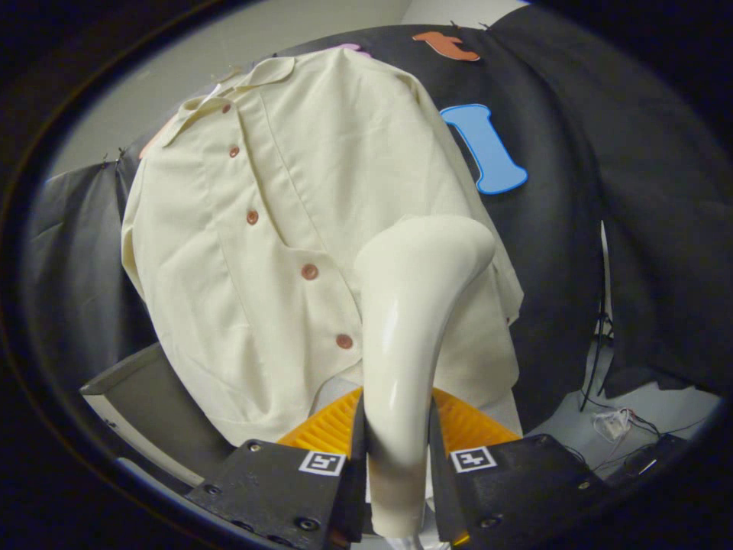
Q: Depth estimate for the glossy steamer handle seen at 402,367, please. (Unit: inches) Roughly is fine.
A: 4
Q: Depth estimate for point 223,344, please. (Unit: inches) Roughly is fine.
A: 9
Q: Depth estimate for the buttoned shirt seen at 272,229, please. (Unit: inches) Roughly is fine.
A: 8
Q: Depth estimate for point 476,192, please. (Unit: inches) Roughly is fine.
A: 10
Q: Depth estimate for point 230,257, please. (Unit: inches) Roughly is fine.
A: 9
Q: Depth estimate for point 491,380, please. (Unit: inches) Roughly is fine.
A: 8
